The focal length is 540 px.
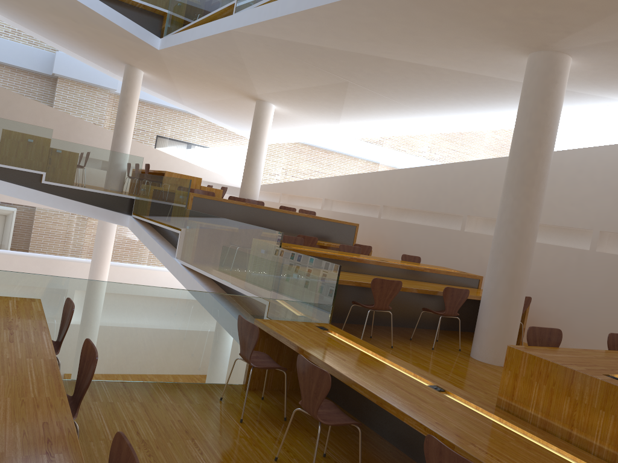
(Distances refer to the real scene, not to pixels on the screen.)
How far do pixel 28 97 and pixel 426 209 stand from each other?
1022cm

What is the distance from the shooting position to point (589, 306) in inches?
261

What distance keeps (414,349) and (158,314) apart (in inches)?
106

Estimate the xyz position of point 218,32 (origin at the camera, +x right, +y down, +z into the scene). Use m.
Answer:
(-1.32, -2.91, 7.83)

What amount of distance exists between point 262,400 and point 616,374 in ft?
8.41

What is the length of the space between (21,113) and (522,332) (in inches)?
483

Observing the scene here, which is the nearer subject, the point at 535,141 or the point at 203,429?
the point at 203,429

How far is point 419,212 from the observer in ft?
32.3

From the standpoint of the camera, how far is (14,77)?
13.1 m

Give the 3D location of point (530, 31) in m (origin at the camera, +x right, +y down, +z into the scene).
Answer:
(2.09, -1.89, 5.06)

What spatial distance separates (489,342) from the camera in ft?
18.2

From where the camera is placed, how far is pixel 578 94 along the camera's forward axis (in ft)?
22.0

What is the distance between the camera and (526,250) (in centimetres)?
549

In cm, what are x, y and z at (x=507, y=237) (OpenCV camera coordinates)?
(205, 6, 552)

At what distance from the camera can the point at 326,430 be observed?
3952mm

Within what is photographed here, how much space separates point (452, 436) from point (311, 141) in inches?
448

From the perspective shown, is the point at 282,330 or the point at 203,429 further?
the point at 282,330

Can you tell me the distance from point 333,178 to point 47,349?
9704 millimetres

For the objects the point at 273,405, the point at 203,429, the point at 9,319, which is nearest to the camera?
the point at 9,319

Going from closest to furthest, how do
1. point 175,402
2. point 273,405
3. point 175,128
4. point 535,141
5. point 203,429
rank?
point 203,429, point 175,402, point 273,405, point 535,141, point 175,128

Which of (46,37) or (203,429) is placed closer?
(203,429)

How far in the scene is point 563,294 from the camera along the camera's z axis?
6.93 m

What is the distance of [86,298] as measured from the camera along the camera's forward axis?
4001mm
